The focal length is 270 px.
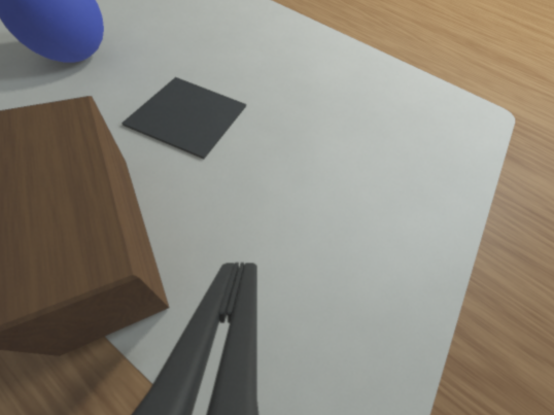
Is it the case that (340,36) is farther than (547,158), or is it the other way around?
(340,36)

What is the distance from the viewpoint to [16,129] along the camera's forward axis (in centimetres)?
11.8

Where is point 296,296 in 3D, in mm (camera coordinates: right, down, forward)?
(11, 49, 147)

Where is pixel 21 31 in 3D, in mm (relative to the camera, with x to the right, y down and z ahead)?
(-180, -124, 187)

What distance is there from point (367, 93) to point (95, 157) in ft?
0.784

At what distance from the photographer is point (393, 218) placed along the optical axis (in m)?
0.184

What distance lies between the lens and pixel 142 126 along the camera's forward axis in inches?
7.73

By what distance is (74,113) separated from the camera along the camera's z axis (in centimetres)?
12.7

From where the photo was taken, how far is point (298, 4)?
0.349 m

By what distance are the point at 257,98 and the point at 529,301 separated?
242 millimetres

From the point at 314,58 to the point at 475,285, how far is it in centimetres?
25.2

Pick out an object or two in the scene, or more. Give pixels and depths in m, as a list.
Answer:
- tile (185,116): 0.207 m
- ball (47,10): 0.182 m
- block (54,233): 0.095 m

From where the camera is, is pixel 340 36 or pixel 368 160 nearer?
pixel 368 160

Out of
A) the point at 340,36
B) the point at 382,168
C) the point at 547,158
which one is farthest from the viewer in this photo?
the point at 340,36

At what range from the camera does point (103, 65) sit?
0.232m

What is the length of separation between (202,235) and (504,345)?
182mm

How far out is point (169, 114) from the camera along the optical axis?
0.206m

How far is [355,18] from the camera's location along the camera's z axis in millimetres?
350
